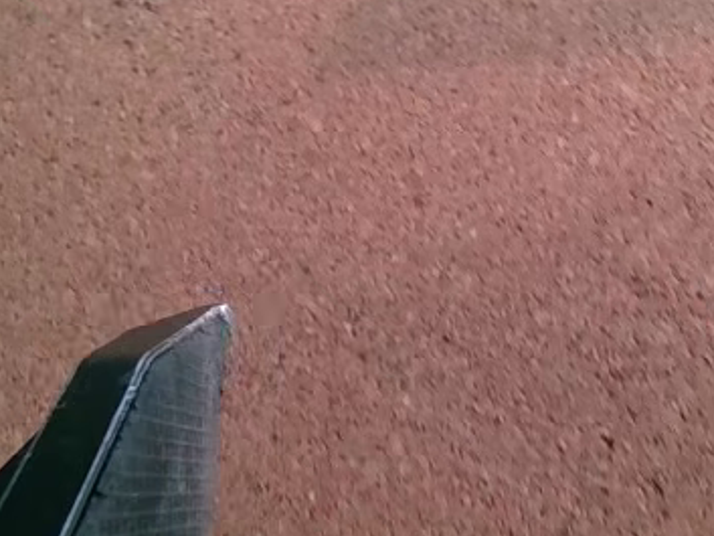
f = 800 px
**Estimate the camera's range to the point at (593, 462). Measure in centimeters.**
15.6 centimeters

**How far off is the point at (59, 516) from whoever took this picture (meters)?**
0.062 meters

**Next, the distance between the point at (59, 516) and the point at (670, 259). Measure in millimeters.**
150 millimeters

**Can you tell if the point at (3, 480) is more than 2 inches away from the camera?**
yes

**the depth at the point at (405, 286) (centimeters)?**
18.2 centimeters

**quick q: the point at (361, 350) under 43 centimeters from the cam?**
yes

